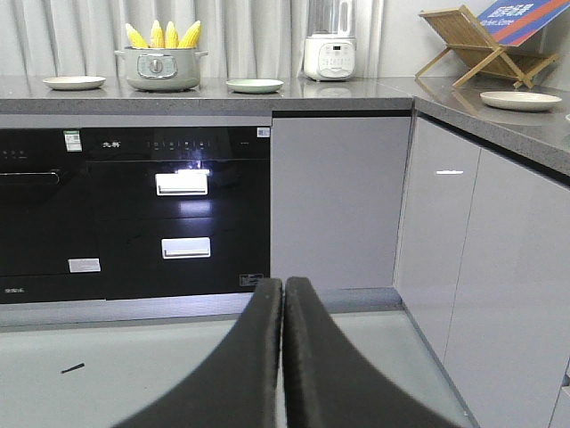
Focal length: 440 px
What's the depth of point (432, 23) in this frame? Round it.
1.9 metres
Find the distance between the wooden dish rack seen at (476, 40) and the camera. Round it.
1.6 metres
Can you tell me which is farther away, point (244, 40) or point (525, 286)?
Point (244, 40)
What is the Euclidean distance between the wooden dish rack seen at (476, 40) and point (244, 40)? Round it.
0.9 metres
